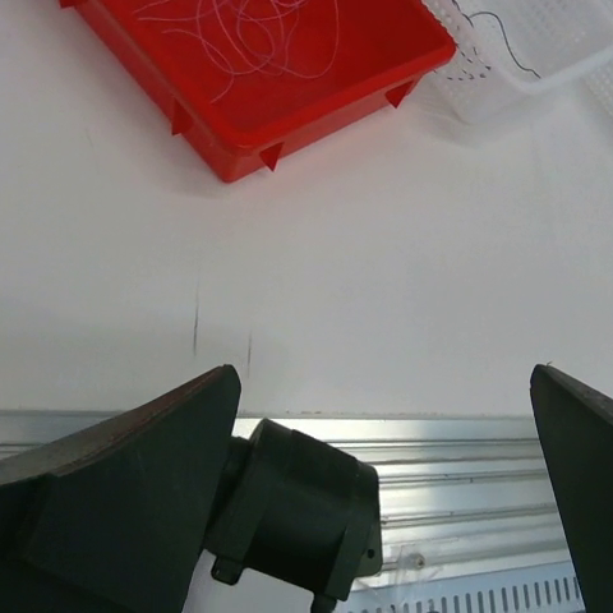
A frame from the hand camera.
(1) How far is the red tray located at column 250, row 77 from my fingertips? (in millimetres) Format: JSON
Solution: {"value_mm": 430}
